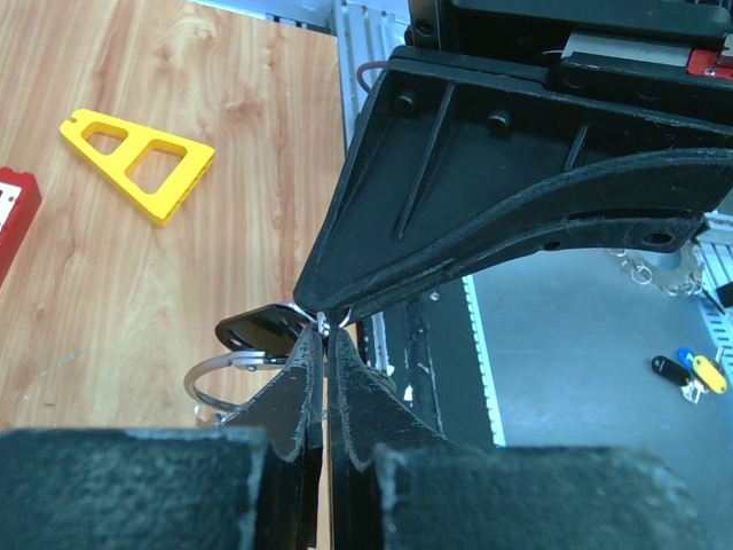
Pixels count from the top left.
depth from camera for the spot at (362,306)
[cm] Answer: 15.3cm.
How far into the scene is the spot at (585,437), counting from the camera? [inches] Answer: 19.6in.
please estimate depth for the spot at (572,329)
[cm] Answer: 55.6cm.
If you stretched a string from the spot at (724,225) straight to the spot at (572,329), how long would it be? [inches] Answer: 13.4in.
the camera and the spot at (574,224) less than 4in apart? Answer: No.
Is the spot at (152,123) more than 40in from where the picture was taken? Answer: No.
